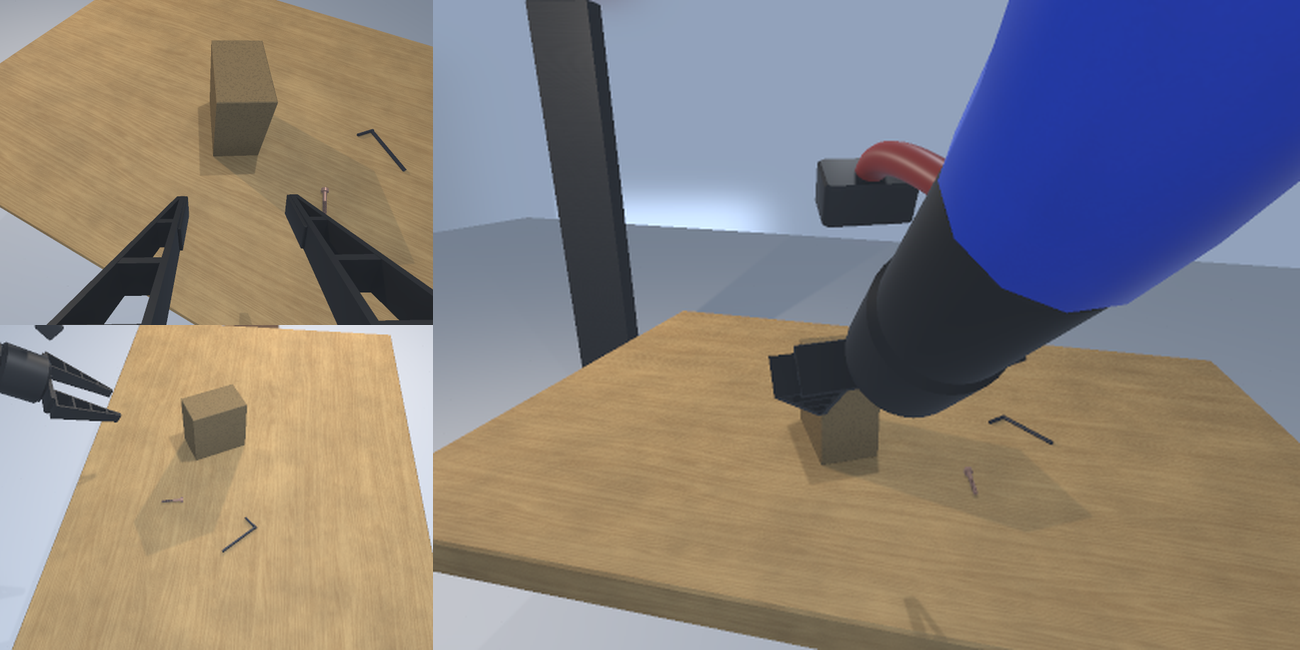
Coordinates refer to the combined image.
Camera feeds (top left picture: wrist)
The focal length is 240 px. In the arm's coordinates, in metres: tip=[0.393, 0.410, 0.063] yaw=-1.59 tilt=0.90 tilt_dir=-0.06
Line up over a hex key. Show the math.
Hex key: pixel (384, 147)
Spot straight below the gripper: (222, 245)
Offset right in the image ≈ 0.203 m
Offset up in the image ≈ 0.115 m
Image right, in the arm's axes = (cos(yaw), sin(yaw)) = (cos(-1.59), sin(-1.59)) = (-0.019, -1.000)
Image up, in the arm's axes = (-sin(yaw), cos(yaw)) = (1.000, -0.019)
Move = offset right × image right + offset up × image up = 0.203 × (-0.019, -1.000) + 0.115 × (1.000, -0.019) = (0.111, -0.205) m
Target = tip + move = (0.393, 0.410) + (0.111, -0.205) = (0.504, 0.205) m
Distance to move = √(0.111² + (-0.205)²) = 0.233 m
Lined up to begin with (within 0.02 m)? 0.233 ≥ 0.02, so no
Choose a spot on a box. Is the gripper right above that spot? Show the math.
Box: pixel (240, 97)
Spot straight below the gripper: (222, 245)
Offset right in the image ≈ 0.012 m
Offset up in the image ≈ 0.106 m
Image right, in the arm's axes = (cos(yaw), sin(yaw)) = (cos(-1.59), sin(-1.59)) = (-0.019, -1.000)
Image up, in the arm's axes = (-sin(yaw), cos(yaw)) = (1.000, -0.019)
Move = offset right × image right + offset up × image up = 0.012 × (-0.019, -1.000) + 0.106 × (1.000, -0.019) = (0.106, -0.014) m
Target = tip + move = (0.393, 0.410) + (0.106, -0.014) = (0.499, 0.396) m
Distance to move = √(0.106² + (-0.014)²) = 0.107 m
Lined up (within 0.02 m)? 0.107 ≥ 0.02, so no
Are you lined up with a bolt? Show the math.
Bolt: pixel (325, 192)
Spot straight below the gripper: (222, 245)
Offset right in the image ≈ 0.111 m
Offset up in the image ≈ 0.052 m
Image right, in the arm's axes = (cos(yaw), sin(yaw)) = (cos(-1.59), sin(-1.59)) = (-0.019, -1.000)
Image up, in the arm's axes = (-sin(yaw), cos(yaw)) = (1.000, -0.019)
Move = offset right × image right + offset up × image up = 0.111 × (-0.019, -1.000) + 0.052 × (1.000, -0.019) = (0.050, -0.112) m
Target = tip + move = (0.393, 0.410) + (0.050, -0.112) = (0.443, 0.298) m
Distance to move = √(0.050² + (-0.112)²) = 0.123 m
Lined up (within 0.02 m)? 0.123 ≥ 0.02, so no
